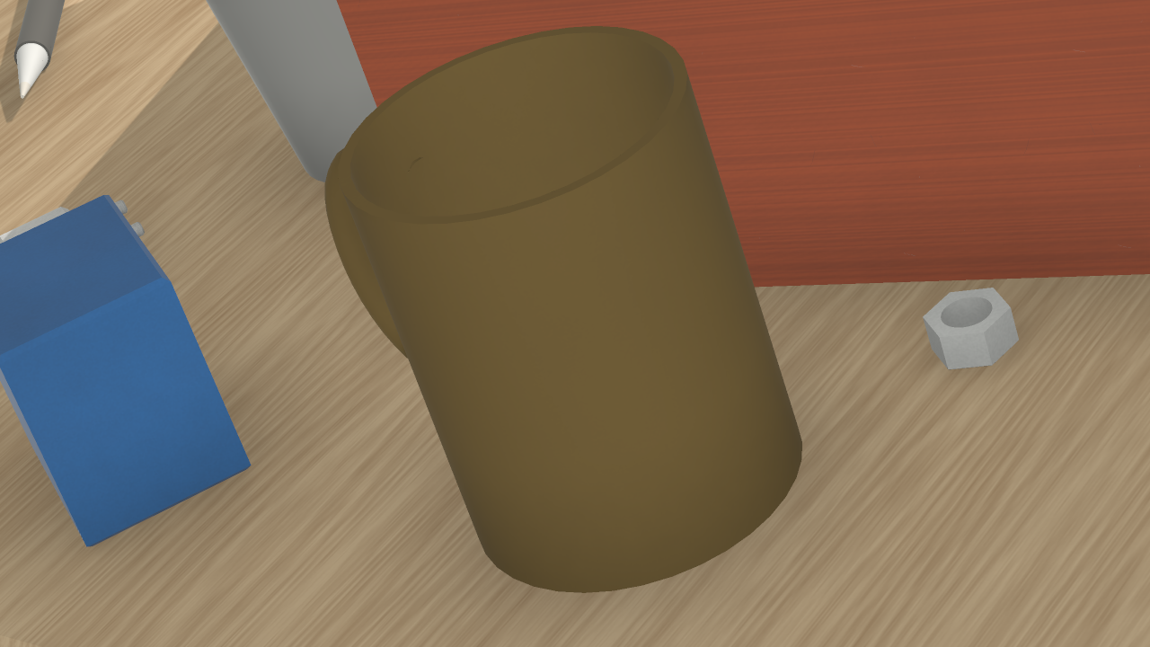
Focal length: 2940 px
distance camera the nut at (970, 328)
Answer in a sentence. Relative to the camera, the nut at (970, 328) sits at a depth of 718 mm.
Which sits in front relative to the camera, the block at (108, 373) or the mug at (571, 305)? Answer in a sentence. Depth-wise, of the block at (108, 373) and the mug at (571, 305), the nearer is the mug.
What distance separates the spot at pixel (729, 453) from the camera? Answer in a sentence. In this image, the depth of the spot at pixel (729, 453) is roughly 681 mm.
